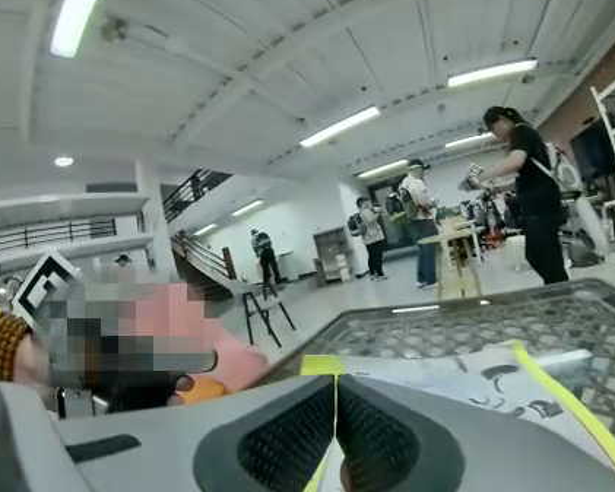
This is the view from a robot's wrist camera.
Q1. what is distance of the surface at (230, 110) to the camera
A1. 276.7 cm

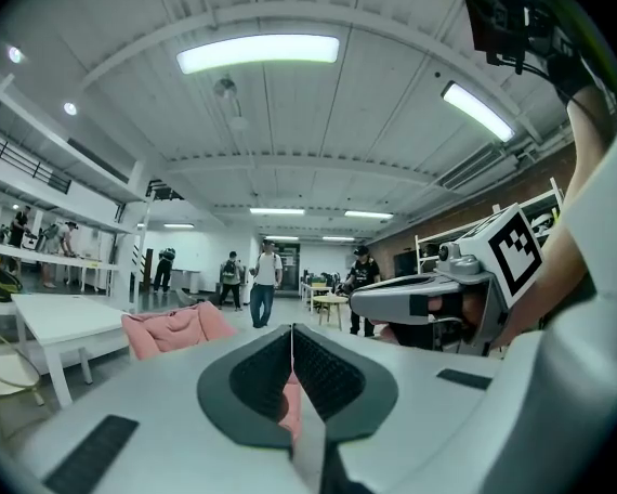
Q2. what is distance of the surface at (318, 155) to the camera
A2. 243.5 cm

